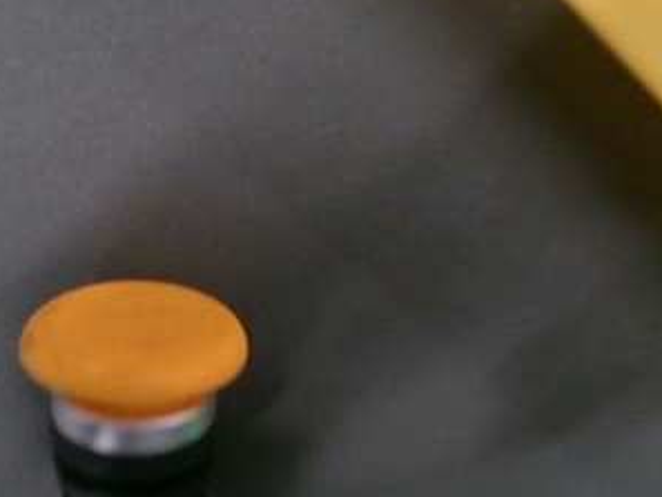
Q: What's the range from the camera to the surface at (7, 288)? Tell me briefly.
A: Approximately 15.8 cm.
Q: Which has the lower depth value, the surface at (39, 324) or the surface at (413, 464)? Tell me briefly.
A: the surface at (39, 324)
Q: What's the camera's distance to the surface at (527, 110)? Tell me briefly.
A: Estimated at 15.9 cm.
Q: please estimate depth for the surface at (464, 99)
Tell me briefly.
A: 15.7 cm, roughly.
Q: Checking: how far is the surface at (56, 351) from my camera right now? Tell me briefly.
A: Estimated at 13.8 cm.
